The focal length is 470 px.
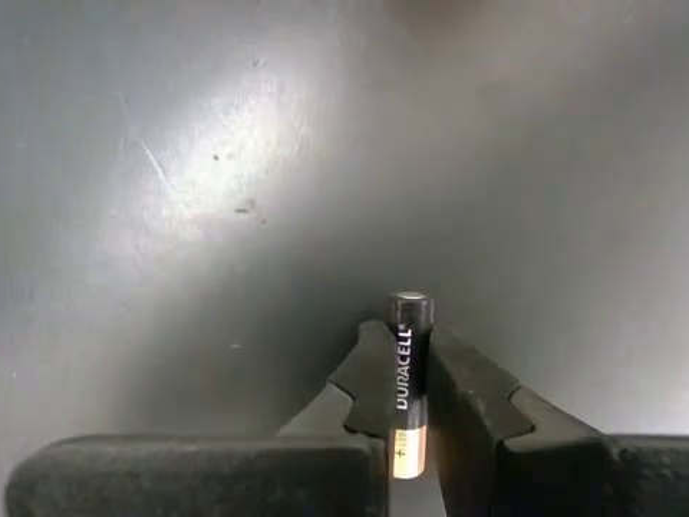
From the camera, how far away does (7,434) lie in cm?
11.1

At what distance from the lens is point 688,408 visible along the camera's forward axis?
0.128m

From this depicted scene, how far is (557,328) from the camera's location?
0.124 meters

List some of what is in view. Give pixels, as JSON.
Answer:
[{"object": "black battery", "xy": [406, 376]}]

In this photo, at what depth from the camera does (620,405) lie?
126 mm

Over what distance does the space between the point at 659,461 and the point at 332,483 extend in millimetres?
25

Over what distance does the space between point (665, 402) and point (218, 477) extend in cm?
13.8

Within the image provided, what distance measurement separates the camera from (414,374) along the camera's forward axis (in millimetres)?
96

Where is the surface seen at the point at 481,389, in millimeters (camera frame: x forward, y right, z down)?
(69, 21, 20)

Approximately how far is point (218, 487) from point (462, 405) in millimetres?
42

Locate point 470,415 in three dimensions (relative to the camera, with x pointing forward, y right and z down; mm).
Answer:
(65, 18, 22)

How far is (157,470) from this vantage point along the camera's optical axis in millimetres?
36

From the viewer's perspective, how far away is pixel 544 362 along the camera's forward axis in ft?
0.406

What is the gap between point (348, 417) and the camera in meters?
0.063
